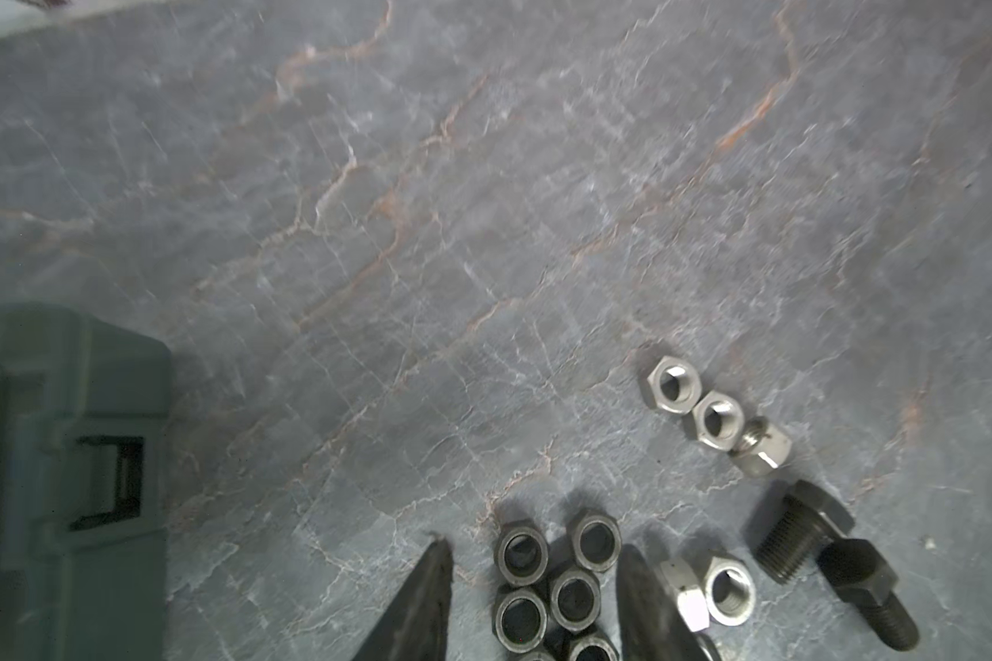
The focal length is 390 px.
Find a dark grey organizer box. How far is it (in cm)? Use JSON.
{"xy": [78, 470], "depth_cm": 11.3}
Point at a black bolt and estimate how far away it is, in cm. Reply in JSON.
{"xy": [815, 521], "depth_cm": 16.1}
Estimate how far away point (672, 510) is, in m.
0.173
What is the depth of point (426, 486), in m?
0.164
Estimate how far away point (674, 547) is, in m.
0.171
